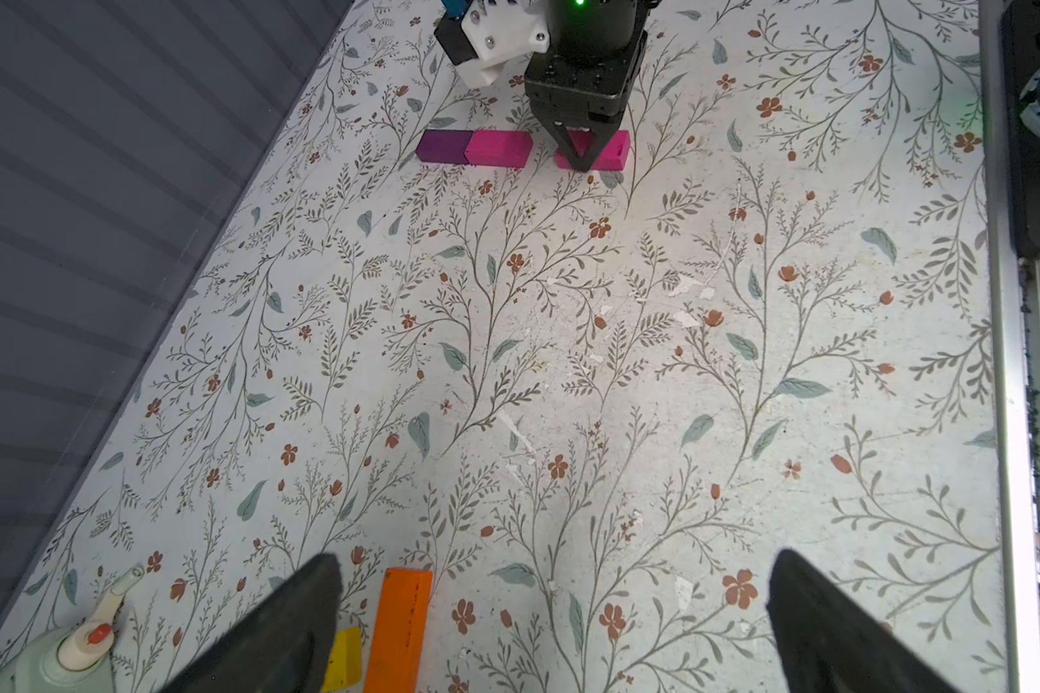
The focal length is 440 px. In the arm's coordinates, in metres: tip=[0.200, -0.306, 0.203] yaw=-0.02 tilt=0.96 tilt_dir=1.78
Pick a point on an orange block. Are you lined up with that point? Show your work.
Orange block: at (397, 638)
Where the gripper would land, going straight down: (650, 559)
Offset right in the image: about -0.156 m
Offset up in the image: about -0.040 m
Image right, in the arm's axes = (cos(yaw), sin(yaw)) = (cos(-0.02), sin(-0.02)) = (1.000, -0.020)
Image up, in the arm's axes = (-sin(yaw), cos(yaw)) = (0.020, 1.000)
Move = offset right * image right + offset up * image up = -0.156 * (1.000, -0.020) + (-0.040) * (0.020, 1.000) = (-0.157, -0.037) m
Goal = tip + move = (0.200, -0.306) + (-0.157, -0.037) = (0.043, -0.343) m
Length of the move = sqrt((-0.157)^2 + (-0.037)^2) = 0.161 m
Lined up (within 0.02 m)? 0.161 >= 0.02, so no
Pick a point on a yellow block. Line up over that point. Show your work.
Yellow block: at (345, 658)
Where the gripper would land, going straight down: (650, 559)
Offset right in the image: about -0.194 m
Offset up in the image: about -0.052 m
Image right, in the arm's axes = (cos(yaw), sin(yaw)) = (cos(-0.02), sin(-0.02)) = (1.000, -0.020)
Image up, in the arm's axes = (-sin(yaw), cos(yaw)) = (0.020, 1.000)
Move = offset right * image right + offset up * image up = -0.194 * (1.000, -0.020) + (-0.052) * (0.020, 1.000) = (-0.195, -0.048) m
Goal = tip + move = (0.200, -0.306) + (-0.195, -0.048) = (0.005, -0.354) m
Length of the move = sqrt((-0.195)^2 + (-0.048)^2) = 0.201 m
Lined up before the move (within 0.02 m)? 0.201 >= 0.02, so no
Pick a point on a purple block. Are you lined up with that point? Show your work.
Purple block: at (444, 145)
Where the gripper would land, going straight down: (650, 559)
Offset right in the image: about -0.161 m
Offset up in the image: about 0.340 m
Image right, in the arm's axes = (cos(yaw), sin(yaw)) = (cos(-0.02), sin(-0.02)) = (1.000, -0.020)
Image up, in the arm's axes = (-sin(yaw), cos(yaw)) = (0.020, 1.000)
Move = offset right * image right + offset up * image up = -0.161 * (1.000, -0.020) + 0.340 * (0.020, 1.000) = (-0.154, 0.343) m
Goal = tip + move = (0.200, -0.306) + (-0.154, 0.343) = (0.046, 0.037) m
Length of the move = sqrt((-0.154)^2 + 0.343^2) = 0.376 m
Lined up (within 0.02 m)? 0.376 >= 0.02, so no
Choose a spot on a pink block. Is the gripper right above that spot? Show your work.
Pink block: at (498, 148)
Where the gripper would land, going straight down: (650, 559)
Offset right in the image: about -0.102 m
Offset up in the image: about 0.317 m
Image right, in the arm's axes = (cos(yaw), sin(yaw)) = (cos(-0.02), sin(-0.02)) = (1.000, -0.020)
Image up, in the arm's axes = (-sin(yaw), cos(yaw)) = (0.020, 1.000)
Move = offset right * image right + offset up * image up = -0.102 * (1.000, -0.020) + 0.317 * (0.020, 1.000) = (-0.096, 0.319) m
Goal = tip + move = (0.200, -0.306) + (-0.096, 0.319) = (0.104, 0.013) m
Length of the move = sqrt((-0.096)^2 + 0.319^2) = 0.333 m
Lined up (within 0.02 m)? 0.333 >= 0.02, so no
